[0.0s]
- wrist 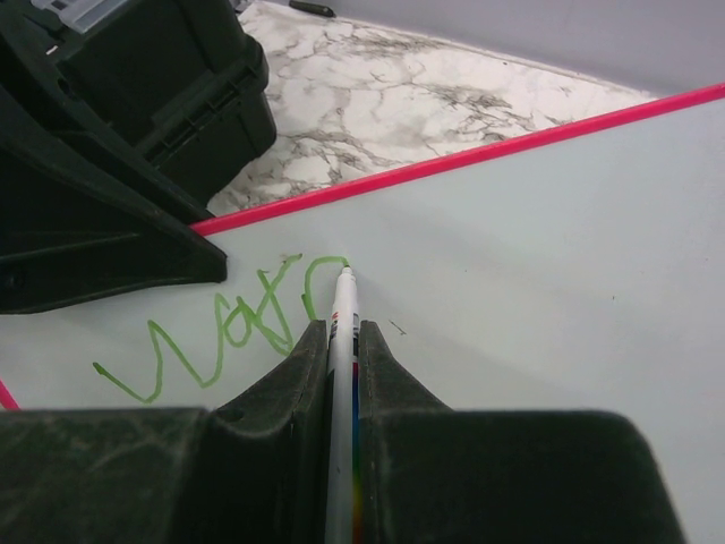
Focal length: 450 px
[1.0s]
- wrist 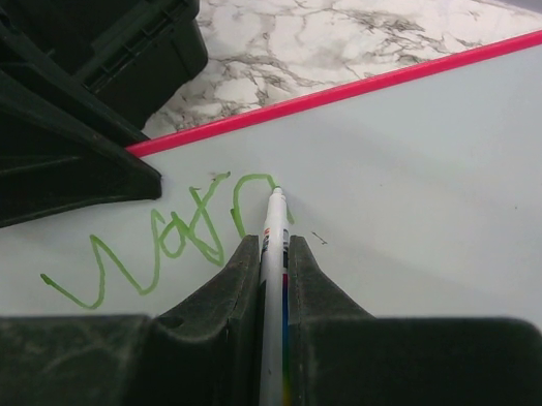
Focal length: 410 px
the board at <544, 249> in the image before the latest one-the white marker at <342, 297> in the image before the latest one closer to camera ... The white marker.
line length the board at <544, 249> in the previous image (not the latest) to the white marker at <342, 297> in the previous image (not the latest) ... 0.095 metres.
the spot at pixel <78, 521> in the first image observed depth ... 0.030 metres.
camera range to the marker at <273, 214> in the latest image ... 0.164 metres.
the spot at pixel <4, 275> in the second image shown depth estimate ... 0.201 metres.
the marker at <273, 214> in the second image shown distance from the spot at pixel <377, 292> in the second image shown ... 0.089 metres.
